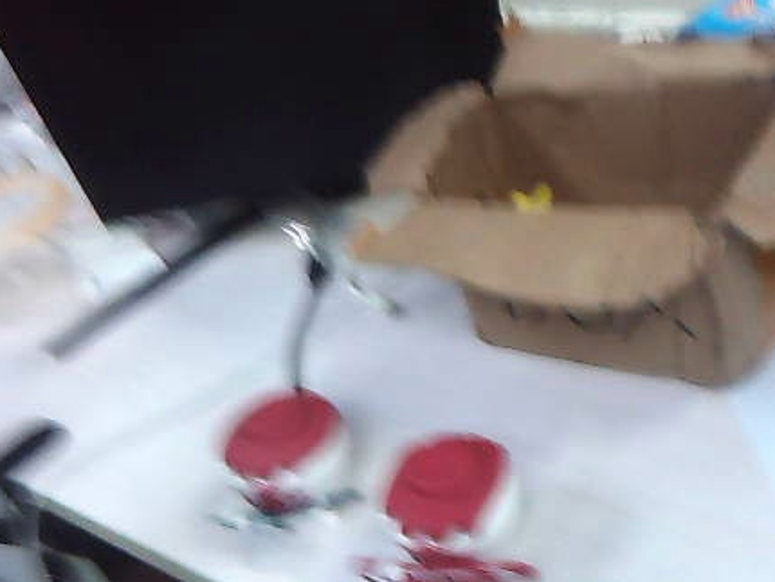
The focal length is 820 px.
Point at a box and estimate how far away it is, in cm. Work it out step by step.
Pixel: (692, 164)
Edges: (587, 360), (646, 45)
Span in the image = √((646 - 587)² + (360 - 45)²) = 320 px
True span ≈ 19.2 cm
Distance from the camera = focal length · true span / span in the image = 820 · 19.2 / 320 = 49.2 cm
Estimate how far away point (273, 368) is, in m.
0.59
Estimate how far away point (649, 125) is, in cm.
48.8
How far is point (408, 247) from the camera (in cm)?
44.8
